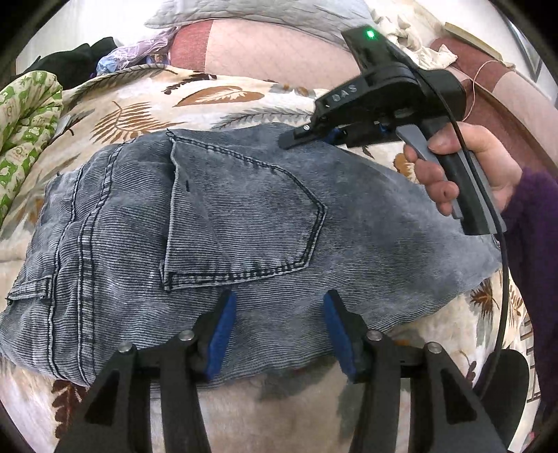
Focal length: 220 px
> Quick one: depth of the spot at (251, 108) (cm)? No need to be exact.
31 centimeters
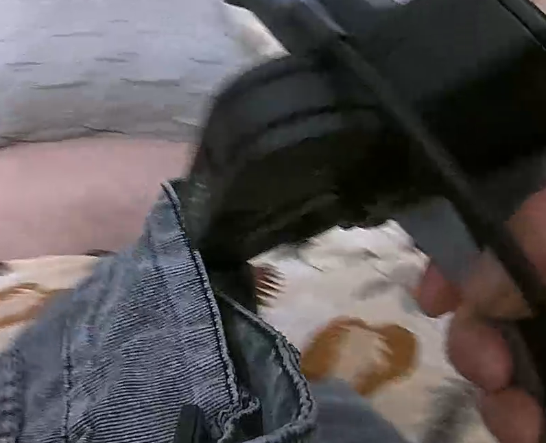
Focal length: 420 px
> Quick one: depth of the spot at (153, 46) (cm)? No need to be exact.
60 centimeters
